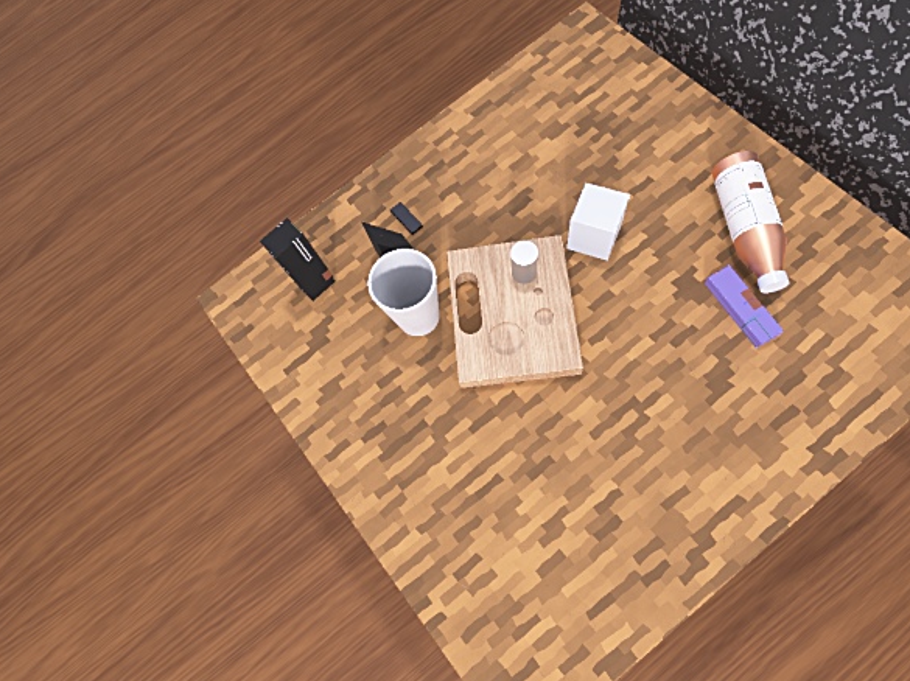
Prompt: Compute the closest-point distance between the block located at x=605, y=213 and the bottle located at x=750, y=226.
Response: Approx. 12 cm

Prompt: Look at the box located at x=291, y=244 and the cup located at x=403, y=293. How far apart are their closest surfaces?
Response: Approx. 9 cm

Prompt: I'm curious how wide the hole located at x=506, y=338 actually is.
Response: Approx. 4 cm

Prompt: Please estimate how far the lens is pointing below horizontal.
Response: Approx. 68 degrees

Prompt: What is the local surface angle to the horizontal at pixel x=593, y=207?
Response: Approx. 0 degrees

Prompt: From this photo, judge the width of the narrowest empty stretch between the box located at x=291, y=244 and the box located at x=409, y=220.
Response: Approx. 12 cm

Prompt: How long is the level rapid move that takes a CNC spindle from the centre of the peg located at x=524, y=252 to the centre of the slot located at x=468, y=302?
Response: Approx. 8 cm

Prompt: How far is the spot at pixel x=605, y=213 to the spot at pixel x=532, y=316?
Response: Approx. 15 cm

